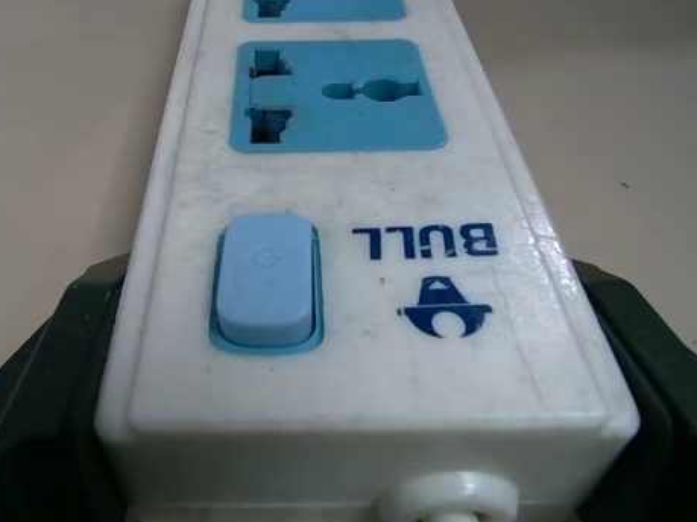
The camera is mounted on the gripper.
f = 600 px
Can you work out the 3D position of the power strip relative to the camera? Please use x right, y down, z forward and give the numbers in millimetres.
(9, 14, 65)
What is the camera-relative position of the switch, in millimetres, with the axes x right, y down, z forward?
(-1, 7, 67)
